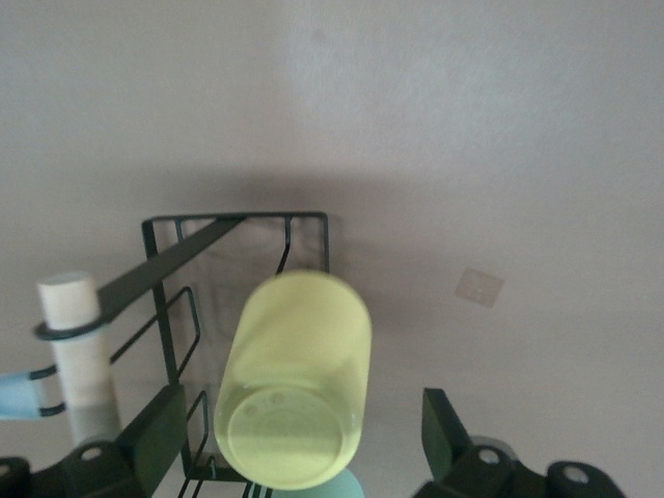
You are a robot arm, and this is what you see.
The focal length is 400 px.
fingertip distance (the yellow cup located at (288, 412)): 1.2 cm.
